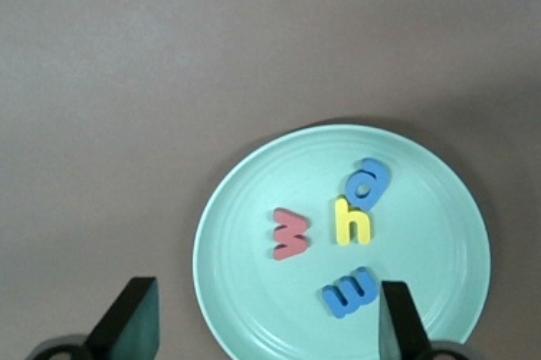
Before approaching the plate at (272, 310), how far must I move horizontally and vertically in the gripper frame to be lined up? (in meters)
left 0.013 meters / down 0.103 meters

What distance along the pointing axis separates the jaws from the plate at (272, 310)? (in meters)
0.231 meters

